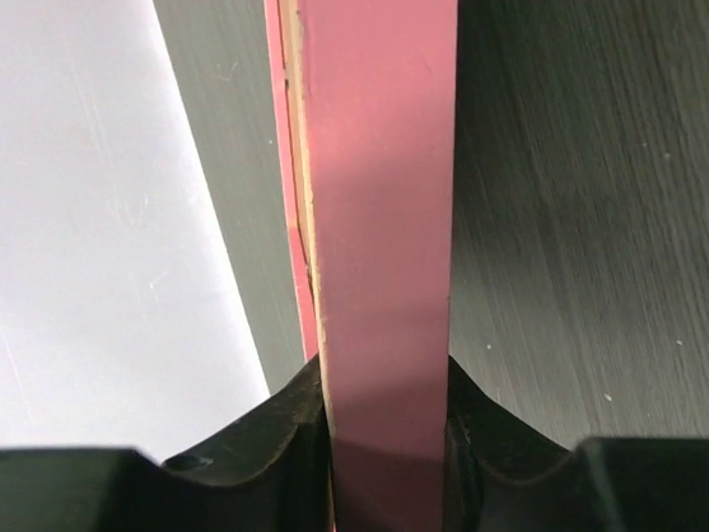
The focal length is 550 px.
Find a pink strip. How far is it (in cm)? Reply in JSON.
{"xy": [377, 56], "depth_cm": 7.4}
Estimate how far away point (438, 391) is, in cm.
9.4
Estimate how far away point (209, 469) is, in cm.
7.1
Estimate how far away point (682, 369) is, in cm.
20.3
